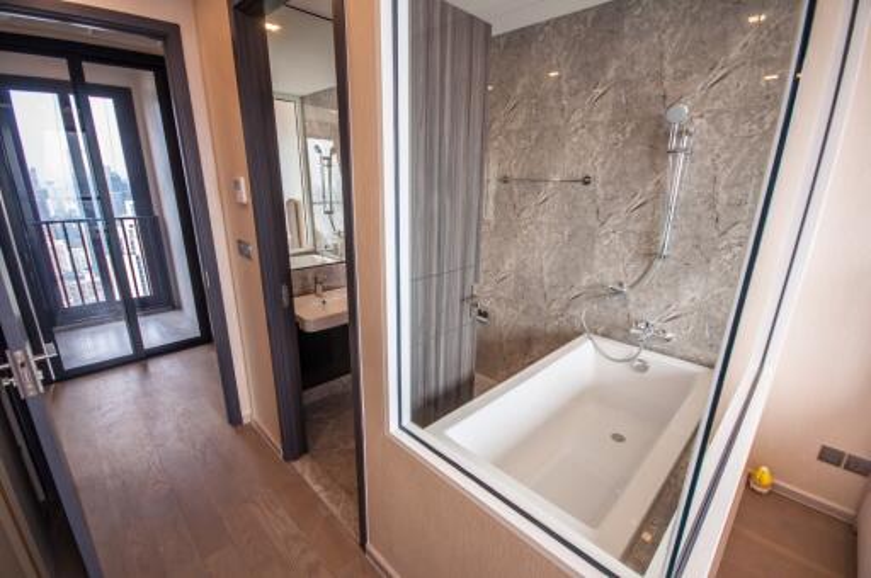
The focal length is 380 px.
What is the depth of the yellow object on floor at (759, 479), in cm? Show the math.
Opposite edges: (761, 465), (761, 493)
Real span ≈ 14.3 cm
Span in the image = 493 − 465 = 28 px
Depth = focal length × real span / span in the image = 380 × 14.3 / 28 = 194.1 cm
